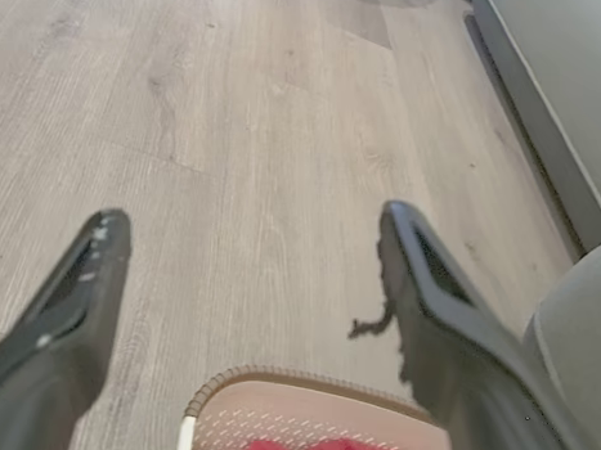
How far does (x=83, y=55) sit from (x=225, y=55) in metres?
0.26

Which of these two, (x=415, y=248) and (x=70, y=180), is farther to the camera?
(x=70, y=180)

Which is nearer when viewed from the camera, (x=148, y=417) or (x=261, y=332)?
(x=148, y=417)

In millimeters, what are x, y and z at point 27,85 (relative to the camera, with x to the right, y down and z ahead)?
(-368, -187, 807)

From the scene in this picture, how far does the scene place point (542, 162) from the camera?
52.47 inches

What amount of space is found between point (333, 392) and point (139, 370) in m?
0.20

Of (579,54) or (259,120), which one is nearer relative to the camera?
(259,120)

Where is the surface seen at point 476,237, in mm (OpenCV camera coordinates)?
(283, 16, 1041)

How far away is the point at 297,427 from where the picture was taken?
1.860ft

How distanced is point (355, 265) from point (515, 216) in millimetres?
410

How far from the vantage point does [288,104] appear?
1057mm

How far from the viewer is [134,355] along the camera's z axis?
64.1cm

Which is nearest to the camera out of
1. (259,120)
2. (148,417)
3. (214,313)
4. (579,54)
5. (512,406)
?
(512,406)

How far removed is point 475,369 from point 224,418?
0.47 metres

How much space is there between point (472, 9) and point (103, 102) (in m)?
1.33

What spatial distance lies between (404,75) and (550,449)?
51.98 inches

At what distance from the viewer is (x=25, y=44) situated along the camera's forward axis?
857 mm

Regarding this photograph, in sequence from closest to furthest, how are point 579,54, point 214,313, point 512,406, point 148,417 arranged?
1. point 512,406
2. point 148,417
3. point 214,313
4. point 579,54

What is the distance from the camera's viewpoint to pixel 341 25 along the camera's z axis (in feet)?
4.47

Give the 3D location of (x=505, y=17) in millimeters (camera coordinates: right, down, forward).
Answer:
(511, -523, 1539)

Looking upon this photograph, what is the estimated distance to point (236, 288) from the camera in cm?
75.3

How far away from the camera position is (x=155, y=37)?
39.69 inches

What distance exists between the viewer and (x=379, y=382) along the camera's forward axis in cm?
75.8
